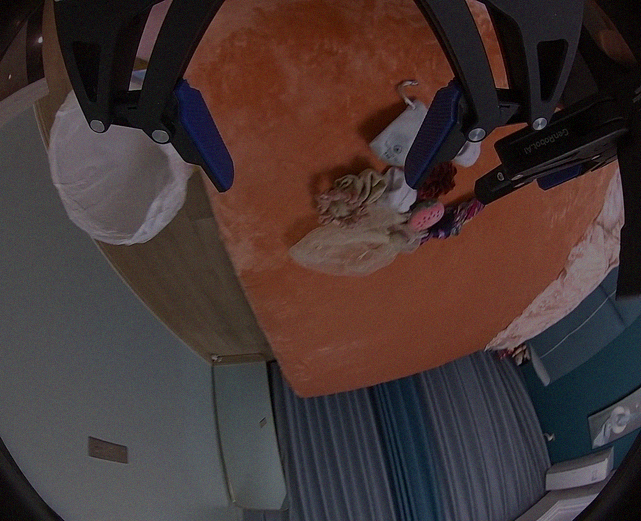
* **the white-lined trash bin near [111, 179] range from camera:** 0.321 m
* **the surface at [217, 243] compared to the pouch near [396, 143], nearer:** the pouch near [396, 143]
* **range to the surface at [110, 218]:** 0.302 m
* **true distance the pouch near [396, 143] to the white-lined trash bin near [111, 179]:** 0.476 m
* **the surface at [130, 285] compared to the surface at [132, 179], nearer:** the surface at [132, 179]
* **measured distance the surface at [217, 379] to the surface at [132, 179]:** 2.007 m
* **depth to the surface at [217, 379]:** 1.838 m
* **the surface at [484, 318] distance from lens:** 0.959 m
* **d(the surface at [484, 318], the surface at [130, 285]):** 1.764 m
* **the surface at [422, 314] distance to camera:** 0.733 m
